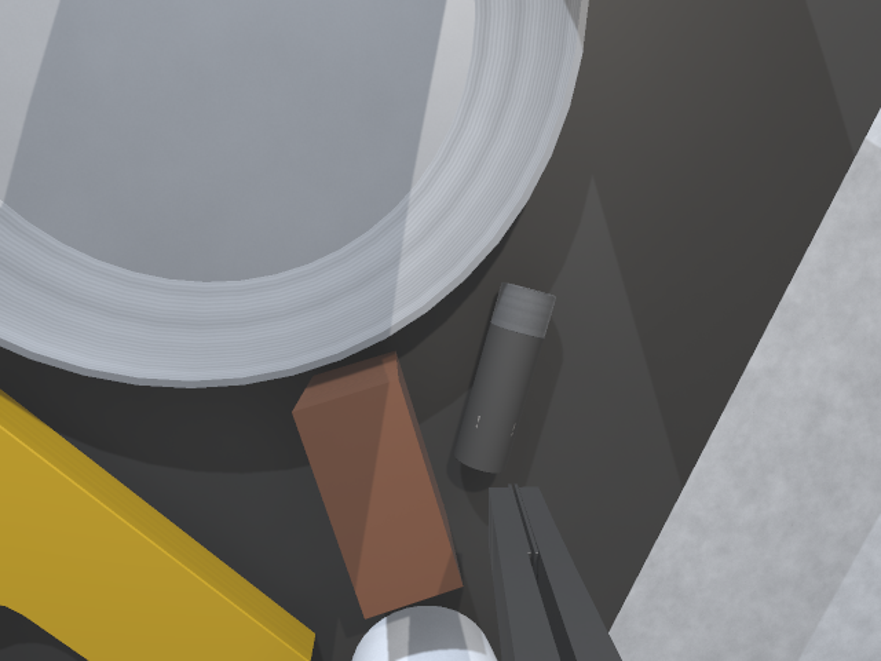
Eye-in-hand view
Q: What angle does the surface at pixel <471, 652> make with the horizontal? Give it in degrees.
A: About 82 deg.
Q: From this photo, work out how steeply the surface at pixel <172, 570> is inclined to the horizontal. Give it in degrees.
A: About 1 deg.
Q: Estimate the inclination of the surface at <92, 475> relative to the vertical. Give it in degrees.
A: About 0 deg.
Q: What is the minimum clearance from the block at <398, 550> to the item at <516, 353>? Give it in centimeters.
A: About 1.0 cm.
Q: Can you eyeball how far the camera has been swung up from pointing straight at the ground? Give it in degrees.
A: About 10 deg.
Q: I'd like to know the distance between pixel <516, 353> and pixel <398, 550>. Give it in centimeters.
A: About 7.8 cm.
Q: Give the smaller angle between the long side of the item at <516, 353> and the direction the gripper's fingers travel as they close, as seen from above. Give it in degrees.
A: About 74 deg.
